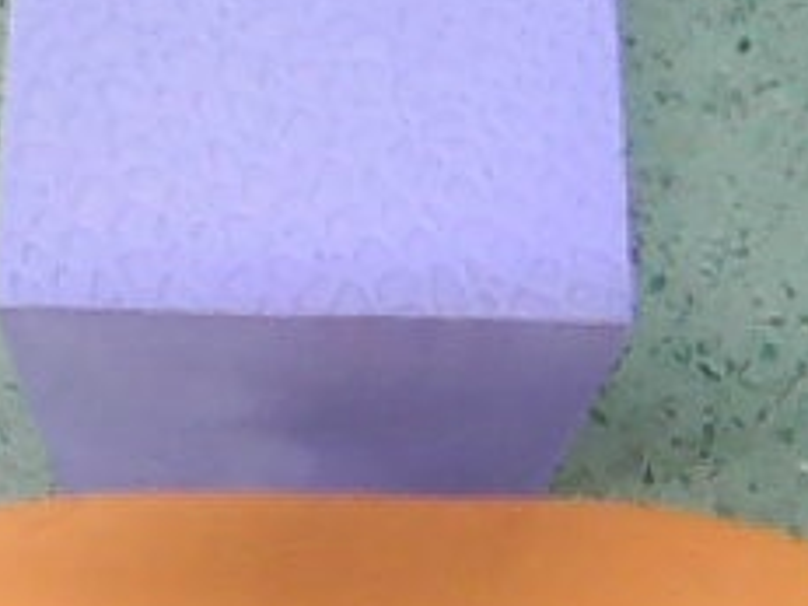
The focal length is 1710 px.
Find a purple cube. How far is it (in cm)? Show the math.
Location: (320, 236)
Endpoints: (6, 128), (622, 134)
Size in the image = sqrt((622 - 6)**2 + (134 - 128)**2) = 616 px
True size ~ 5.9 cm
Depth = focal length * true size / size in the image = 1710 * 5.9 / 616 = 16.4 cm
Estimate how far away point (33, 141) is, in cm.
16.3
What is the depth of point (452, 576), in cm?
10.3
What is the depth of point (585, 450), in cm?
21.8
